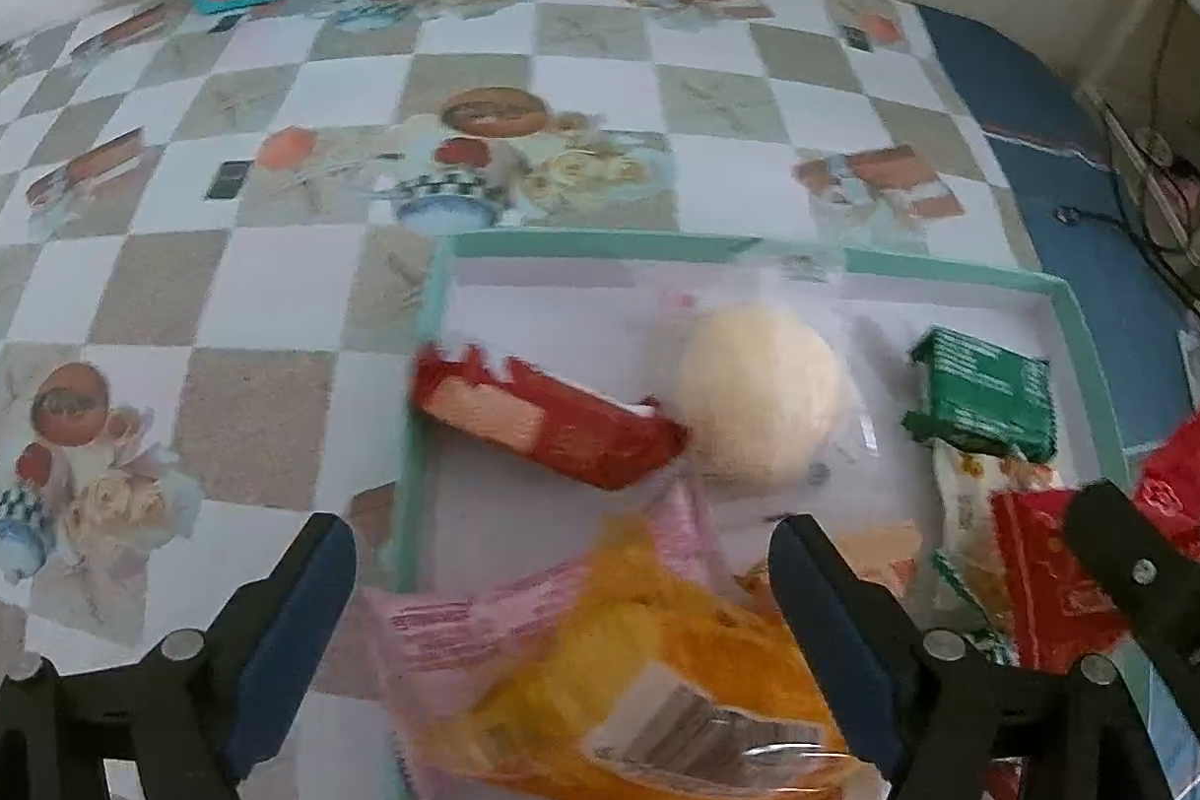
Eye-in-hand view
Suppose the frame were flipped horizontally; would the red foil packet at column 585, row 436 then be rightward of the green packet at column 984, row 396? yes
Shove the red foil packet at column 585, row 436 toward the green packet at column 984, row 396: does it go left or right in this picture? right
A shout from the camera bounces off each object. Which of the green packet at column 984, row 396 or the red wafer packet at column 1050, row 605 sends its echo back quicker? the red wafer packet
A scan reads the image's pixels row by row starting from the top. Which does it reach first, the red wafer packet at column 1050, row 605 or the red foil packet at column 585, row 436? the red foil packet
